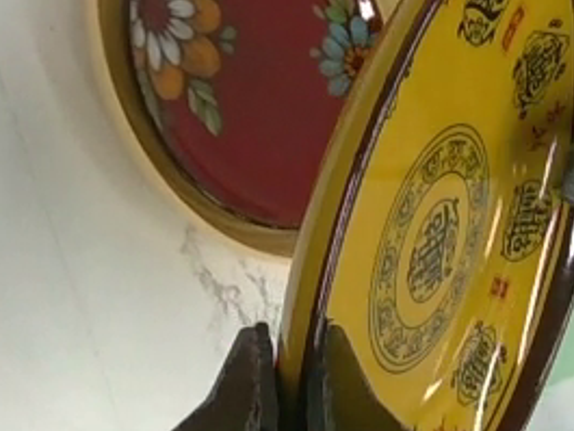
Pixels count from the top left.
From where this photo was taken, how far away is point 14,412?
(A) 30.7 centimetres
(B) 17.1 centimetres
(A) 30.7 centimetres
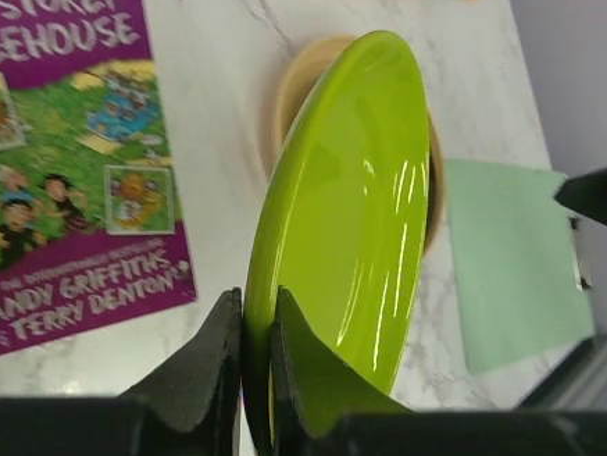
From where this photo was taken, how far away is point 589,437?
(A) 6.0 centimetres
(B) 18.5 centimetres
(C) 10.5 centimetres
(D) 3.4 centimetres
(D) 3.4 centimetres
